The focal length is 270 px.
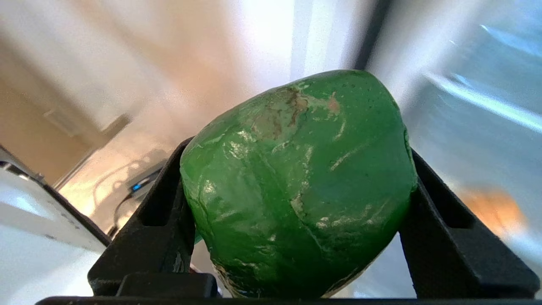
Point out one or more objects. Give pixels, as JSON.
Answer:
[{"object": "green bell pepper", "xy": [296, 182]}]

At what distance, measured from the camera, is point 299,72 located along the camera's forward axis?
17.67 inches

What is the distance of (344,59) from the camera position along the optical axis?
0.391 metres

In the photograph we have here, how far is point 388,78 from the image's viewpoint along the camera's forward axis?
14.35 inches
